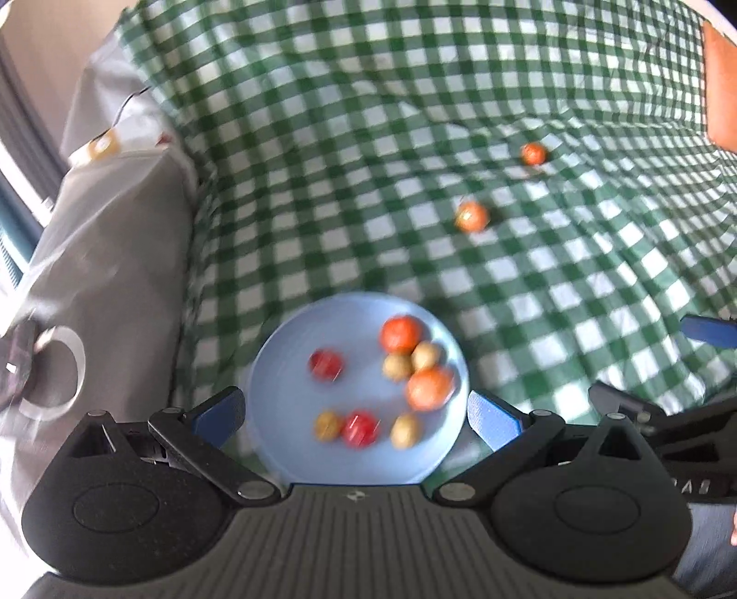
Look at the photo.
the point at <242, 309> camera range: 38.4 centimetres
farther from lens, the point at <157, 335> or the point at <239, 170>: The point at <239, 170>
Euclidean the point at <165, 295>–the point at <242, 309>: 9.3 centimetres
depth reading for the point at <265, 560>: 4.1 centimetres
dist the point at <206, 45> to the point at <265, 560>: 62.6 centimetres
